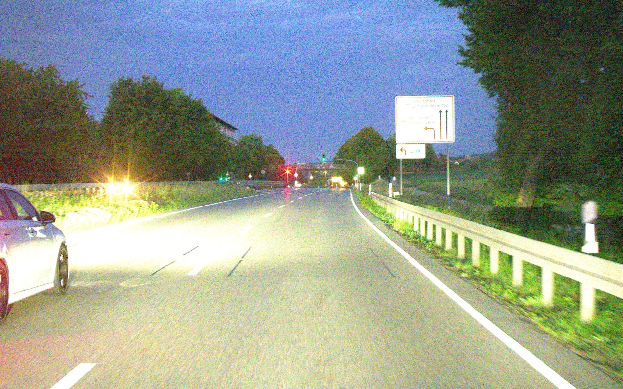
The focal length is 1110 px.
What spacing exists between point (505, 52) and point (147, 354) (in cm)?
2264

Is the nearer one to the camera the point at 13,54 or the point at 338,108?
the point at 338,108

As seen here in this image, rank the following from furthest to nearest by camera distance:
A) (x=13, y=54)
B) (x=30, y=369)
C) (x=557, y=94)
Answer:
(x=13, y=54), (x=557, y=94), (x=30, y=369)

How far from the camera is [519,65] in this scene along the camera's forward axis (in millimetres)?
27368

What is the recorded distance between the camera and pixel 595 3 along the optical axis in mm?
21332

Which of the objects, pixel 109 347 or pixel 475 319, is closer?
pixel 109 347

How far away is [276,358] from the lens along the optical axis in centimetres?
911

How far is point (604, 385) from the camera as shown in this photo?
8.15 m

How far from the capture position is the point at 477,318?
11.7 meters

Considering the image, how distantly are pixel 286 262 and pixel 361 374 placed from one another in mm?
10457

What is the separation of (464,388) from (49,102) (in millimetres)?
74811

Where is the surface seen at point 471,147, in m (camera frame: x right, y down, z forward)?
(6.96, -1.84, 47.64)

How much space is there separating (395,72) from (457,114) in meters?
3.22

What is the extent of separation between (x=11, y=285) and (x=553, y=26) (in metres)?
16.9

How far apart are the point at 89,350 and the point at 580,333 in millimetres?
4703

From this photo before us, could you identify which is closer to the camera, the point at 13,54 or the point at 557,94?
the point at 557,94

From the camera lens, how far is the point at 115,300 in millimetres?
13013

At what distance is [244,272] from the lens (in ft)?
55.5

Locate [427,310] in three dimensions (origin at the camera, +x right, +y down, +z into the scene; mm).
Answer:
(1319, 1325, 12401)

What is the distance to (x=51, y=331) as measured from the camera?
34.1ft

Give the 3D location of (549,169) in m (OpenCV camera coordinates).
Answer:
(5.89, -0.51, 27.29)

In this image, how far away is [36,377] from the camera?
813cm

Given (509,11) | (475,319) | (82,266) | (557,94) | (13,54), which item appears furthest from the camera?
(13,54)
